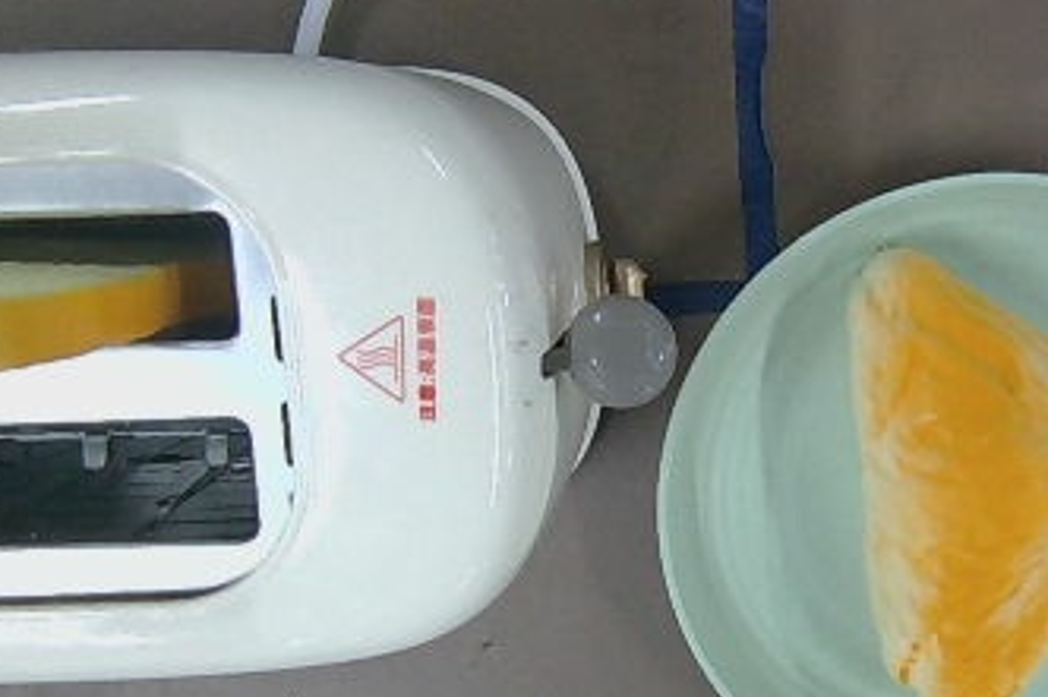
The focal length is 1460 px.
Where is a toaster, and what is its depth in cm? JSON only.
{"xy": [301, 480], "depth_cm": 30.2}
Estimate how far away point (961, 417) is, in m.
0.411
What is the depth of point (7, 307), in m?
0.260
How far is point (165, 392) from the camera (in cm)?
30.2
